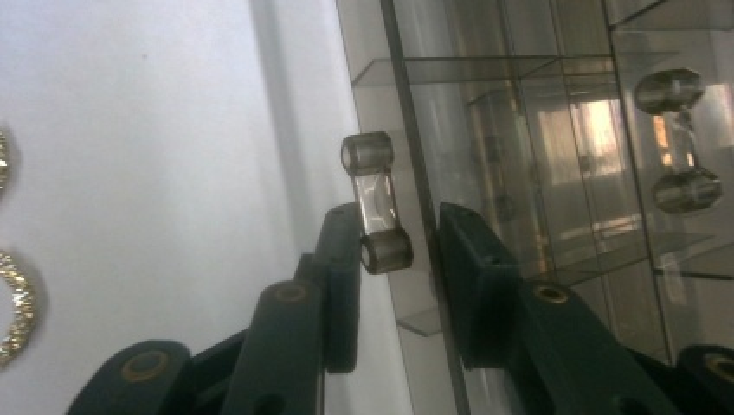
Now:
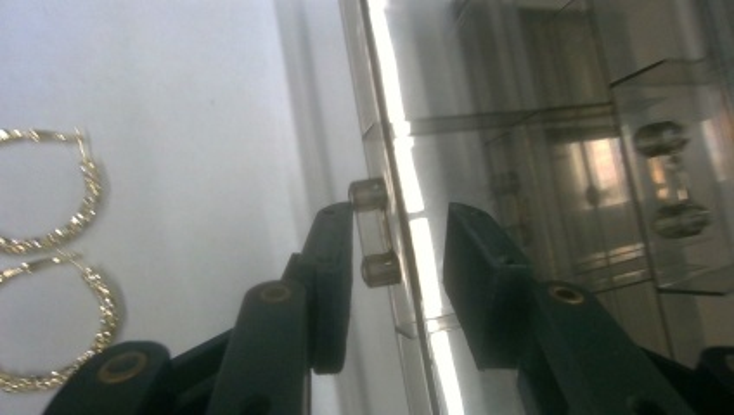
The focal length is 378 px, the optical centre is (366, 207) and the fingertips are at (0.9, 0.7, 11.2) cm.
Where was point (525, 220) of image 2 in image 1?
[509, 191]
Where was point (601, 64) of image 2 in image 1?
[600, 5]
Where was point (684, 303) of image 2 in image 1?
[682, 284]
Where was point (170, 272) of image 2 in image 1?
[100, 253]
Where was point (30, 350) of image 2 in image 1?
out of view
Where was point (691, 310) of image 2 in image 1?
[689, 292]
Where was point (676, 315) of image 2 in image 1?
[671, 297]
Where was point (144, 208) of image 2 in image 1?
[65, 180]
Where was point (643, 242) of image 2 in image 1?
[640, 215]
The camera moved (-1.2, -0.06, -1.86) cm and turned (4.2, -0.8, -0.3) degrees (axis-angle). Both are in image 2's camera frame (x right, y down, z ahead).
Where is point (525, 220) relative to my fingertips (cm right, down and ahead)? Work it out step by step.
In image 1: (509, 191)
Lens distortion: small
With the camera's turn undone = (509, 191) rotated by (-4.2, 0.8, 0.3) degrees = (515, 219)
Shift in x = 515 - 525 = -10 px
Pixels from centre = 515 - 366 = 149 px
Depth = (focal length × move right - pixels from centre × move ahead) / shift = (378 × (-1.2) - 149 × (-1.86)) / (-10) = (-453.6 - (-277.14)) / (-10) = -176.46 / (-10) = 17.6 cm
Right of the camera = (x - centre x) × depth / focal length = (525 - 366) × 17.6 / 378 = 7.4 cm
Down from the camera = (y - centre y) × depth / focal length = (220 - 207) × 17.6 / 378 = 0.6 cm
Offset = (right, down, depth) - fingertips = (7.4, 0.6, 17.6) - (0.9, 0.7, 11.2) = (6.5, -0.1, 6.4) cm
Between the fingers? no
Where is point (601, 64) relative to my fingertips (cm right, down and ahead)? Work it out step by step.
In image 1: (600, 5)
Lens distortion: small
With the camera's turn undone = (600, 5) rotated by (-4.2, 0.8, 0.3) degrees = (600, 39)
Shift in y = 39 - 64 = -25 px
Pixels from centre = 39 - 207 = -168 px
Depth = (focal length × move down - pixels from centre × move ahead) / shift = (378 × (-0.06) - (-168) × (-1.86)) / (-25) = (-22.68 - 312.48) / (-25) = -335.16 / (-25) = 13.4 cm
Right of the camera = (x - centre x) × depth / focal length = (601 - 366) × 13.4 / 378 = 8.3 cm
Down from the camera = (y - centre y) × depth / focal length = (64 - 207) × 13.4 / 378 = -5.1 cm
Offset = (right, down, depth) - fingertips = (8.3, -5.1, 13.4) - (0.9, 0.7, 11.2) = (7.4, -5.8, 2.2) cm
Between the fingers? no
